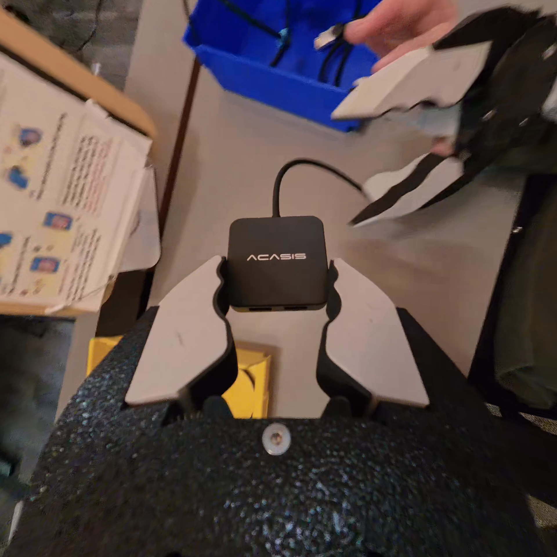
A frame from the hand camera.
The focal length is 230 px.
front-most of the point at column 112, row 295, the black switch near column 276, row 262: black switch near column 276, row 262
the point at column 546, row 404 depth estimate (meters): 0.335
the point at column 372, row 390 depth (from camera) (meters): 0.062
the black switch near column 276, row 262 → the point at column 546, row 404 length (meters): 0.475
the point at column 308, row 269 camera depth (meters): 0.129
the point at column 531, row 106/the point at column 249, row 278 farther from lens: point at column 531, row 106
